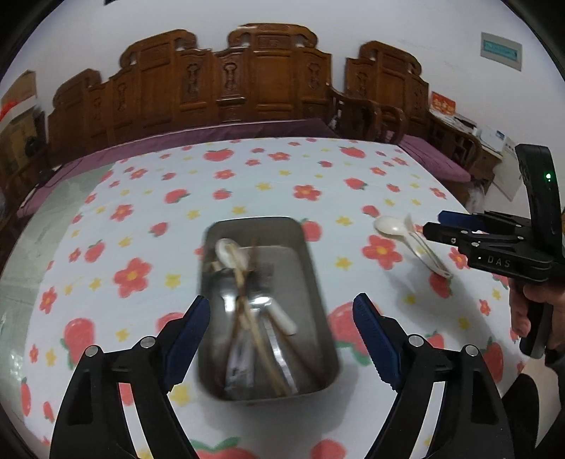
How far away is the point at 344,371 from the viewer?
196mm

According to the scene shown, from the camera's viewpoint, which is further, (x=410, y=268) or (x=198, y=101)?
(x=198, y=101)

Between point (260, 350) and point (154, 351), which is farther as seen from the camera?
point (260, 350)

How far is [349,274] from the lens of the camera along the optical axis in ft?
0.94

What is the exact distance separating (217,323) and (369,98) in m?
1.49

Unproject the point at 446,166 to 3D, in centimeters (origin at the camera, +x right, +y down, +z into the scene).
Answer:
(87.0, -38.7, 85.6)

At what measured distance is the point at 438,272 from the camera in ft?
0.94

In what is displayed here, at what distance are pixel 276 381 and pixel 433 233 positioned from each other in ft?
0.71

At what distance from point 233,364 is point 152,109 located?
4.526 feet

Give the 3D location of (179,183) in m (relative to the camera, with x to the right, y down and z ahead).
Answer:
(-0.226, -0.126, 0.431)

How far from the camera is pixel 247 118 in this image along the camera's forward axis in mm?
1095

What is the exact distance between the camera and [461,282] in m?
0.28

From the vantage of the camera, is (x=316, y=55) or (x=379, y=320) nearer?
(x=379, y=320)

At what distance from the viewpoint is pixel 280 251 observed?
307mm

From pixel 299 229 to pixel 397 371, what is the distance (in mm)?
220

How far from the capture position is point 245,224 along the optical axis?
0.28 metres

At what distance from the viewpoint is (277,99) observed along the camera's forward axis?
3.481 feet

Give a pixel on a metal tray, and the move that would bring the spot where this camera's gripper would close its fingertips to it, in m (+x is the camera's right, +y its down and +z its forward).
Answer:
[311,268], offset (0.032, -0.003, 0.107)
